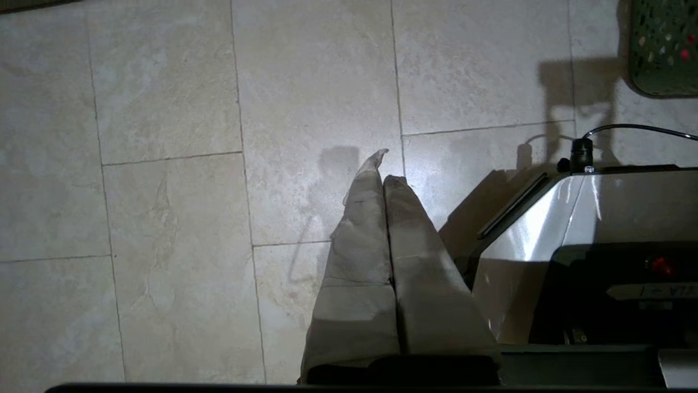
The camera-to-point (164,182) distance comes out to 819 millimeters.
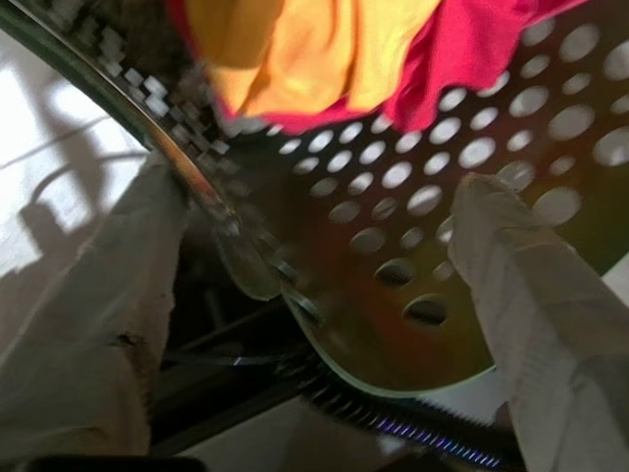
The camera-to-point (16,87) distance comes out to 451 millimeters.
